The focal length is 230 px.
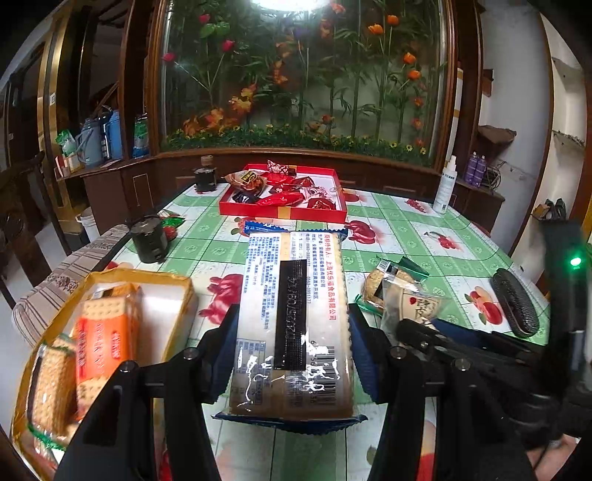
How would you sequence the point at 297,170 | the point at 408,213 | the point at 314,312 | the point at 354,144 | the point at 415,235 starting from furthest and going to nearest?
the point at 354,144 > the point at 297,170 > the point at 408,213 > the point at 415,235 > the point at 314,312

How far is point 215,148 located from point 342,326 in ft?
4.308

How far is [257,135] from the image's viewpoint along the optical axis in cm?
118.9

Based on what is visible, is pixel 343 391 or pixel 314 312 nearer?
pixel 343 391

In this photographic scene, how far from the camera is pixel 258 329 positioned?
10.2cm

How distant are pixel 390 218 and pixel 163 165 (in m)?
1.325

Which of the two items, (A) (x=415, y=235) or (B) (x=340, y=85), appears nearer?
(A) (x=415, y=235)

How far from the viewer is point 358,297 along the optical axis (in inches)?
10.71

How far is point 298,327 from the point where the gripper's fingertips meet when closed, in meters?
0.028

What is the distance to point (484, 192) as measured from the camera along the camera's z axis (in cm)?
108.7

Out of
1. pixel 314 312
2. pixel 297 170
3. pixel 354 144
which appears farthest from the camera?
pixel 354 144

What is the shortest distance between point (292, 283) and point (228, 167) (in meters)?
1.249

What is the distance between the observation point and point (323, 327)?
0.103 m

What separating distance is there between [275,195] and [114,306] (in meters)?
0.370

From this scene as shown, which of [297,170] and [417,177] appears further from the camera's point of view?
[417,177]

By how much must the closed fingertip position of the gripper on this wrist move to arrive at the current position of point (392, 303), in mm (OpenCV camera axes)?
(90, 15, 60)

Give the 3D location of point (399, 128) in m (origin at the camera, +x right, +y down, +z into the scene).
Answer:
(0.650, -0.744, 1.163)

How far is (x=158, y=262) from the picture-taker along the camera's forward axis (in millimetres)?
318

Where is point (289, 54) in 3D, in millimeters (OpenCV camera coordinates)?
(-28, -1050, 896)

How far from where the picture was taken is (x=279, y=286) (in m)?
0.116

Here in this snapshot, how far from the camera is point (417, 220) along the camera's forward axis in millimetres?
499

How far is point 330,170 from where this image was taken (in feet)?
2.109

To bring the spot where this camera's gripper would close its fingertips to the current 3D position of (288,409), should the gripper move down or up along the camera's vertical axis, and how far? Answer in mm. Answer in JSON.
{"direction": "down", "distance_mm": 34}

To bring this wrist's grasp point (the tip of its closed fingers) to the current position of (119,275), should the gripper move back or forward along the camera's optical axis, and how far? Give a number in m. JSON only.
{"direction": "forward", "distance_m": 0.103}

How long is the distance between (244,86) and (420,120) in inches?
42.76

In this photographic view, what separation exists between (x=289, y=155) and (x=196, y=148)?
1.857 ft

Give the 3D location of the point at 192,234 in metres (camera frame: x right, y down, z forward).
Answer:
(-0.189, -0.027, 0.392)
